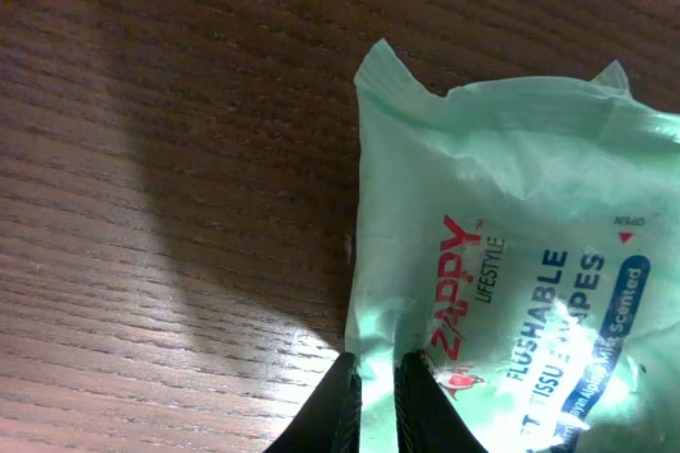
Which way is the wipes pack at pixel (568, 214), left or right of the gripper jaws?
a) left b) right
b)
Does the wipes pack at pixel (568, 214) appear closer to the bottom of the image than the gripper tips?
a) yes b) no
b)
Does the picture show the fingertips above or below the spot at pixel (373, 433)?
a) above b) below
a)
